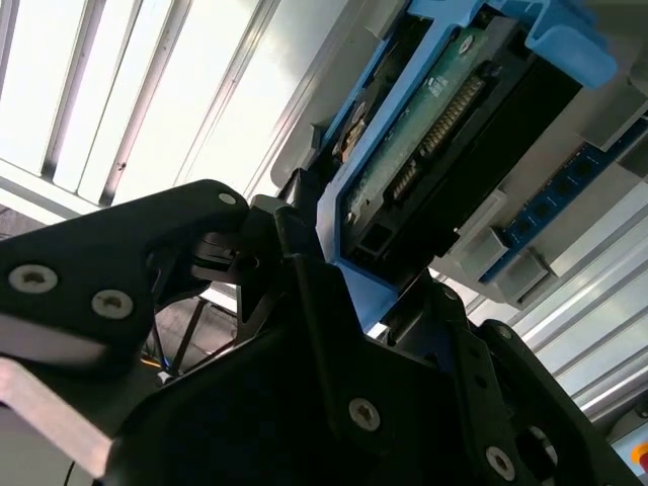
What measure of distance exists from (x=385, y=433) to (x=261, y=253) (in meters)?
0.058

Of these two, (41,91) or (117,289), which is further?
(41,91)

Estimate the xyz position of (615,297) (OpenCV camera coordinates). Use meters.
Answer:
(0.232, 0.044, 0.315)

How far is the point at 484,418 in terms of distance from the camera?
7.5cm

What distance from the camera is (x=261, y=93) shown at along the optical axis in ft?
0.786

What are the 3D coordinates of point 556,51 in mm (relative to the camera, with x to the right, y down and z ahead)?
(46, -37, 77)

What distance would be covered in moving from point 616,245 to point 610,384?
0.532ft

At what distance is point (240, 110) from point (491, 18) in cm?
17.4

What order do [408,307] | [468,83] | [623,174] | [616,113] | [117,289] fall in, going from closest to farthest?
[117,289]
[468,83]
[408,307]
[616,113]
[623,174]

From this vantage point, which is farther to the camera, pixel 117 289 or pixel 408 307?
pixel 408 307

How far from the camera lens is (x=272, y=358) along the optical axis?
75mm

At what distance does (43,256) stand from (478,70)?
9.6 cm

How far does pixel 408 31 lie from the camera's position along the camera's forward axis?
167mm

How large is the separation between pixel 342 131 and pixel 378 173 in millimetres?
73

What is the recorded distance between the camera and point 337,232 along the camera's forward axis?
120 mm

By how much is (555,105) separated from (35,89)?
278 millimetres

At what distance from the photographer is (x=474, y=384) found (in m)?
0.083

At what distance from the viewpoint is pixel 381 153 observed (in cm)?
12.4

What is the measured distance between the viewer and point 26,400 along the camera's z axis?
0.198 feet

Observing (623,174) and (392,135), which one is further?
(623,174)

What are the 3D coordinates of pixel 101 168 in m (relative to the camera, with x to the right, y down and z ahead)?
(-0.147, -0.049, 0.267)

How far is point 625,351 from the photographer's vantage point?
347 millimetres

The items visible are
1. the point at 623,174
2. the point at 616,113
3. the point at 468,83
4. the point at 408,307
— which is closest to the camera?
the point at 468,83
